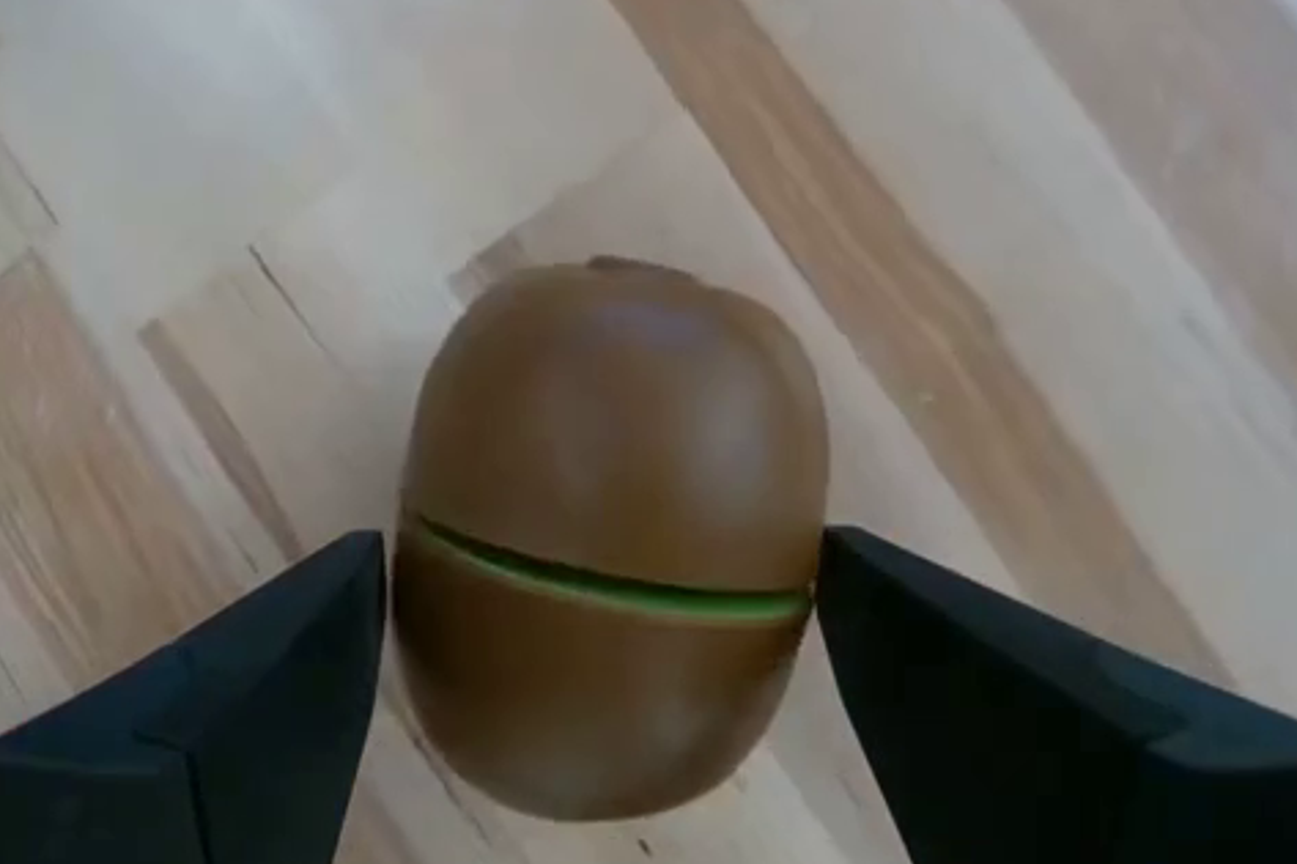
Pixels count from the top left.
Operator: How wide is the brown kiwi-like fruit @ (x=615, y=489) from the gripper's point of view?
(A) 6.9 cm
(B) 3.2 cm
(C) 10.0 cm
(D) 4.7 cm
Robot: (D)
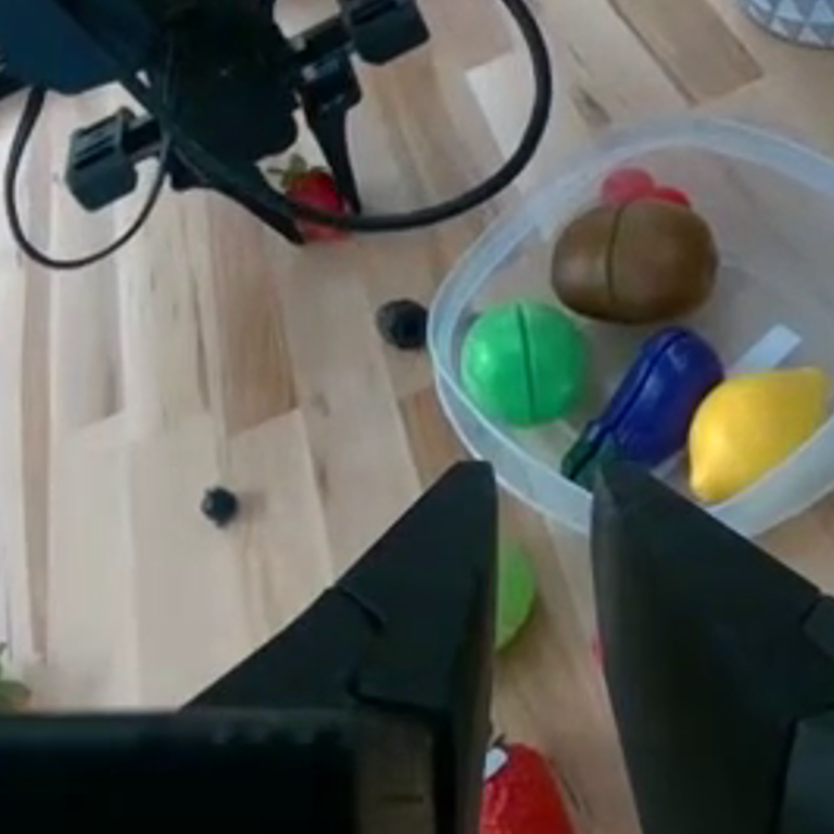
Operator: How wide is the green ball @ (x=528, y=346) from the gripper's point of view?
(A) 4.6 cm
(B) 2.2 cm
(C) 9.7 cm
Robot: (A)
